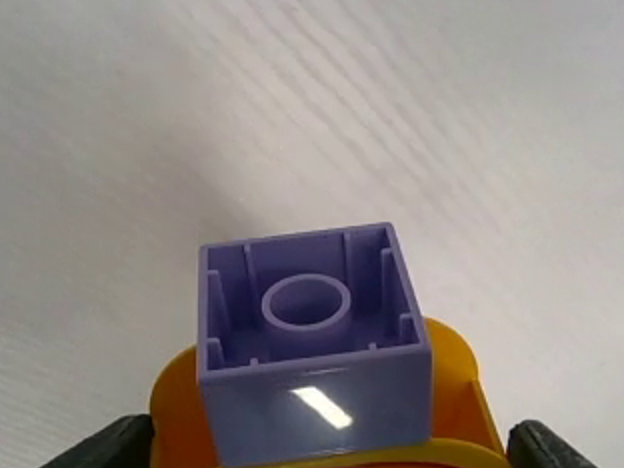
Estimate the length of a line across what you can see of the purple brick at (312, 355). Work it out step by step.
Physical size ≈ 3.4 cm
Endpoints: (298, 235), (325, 455)
Size in the image = √((325 - 298)² + (455 - 235)²) = 222 px
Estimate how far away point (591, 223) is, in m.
0.257
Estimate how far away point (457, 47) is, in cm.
19.9
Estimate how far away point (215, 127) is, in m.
0.186
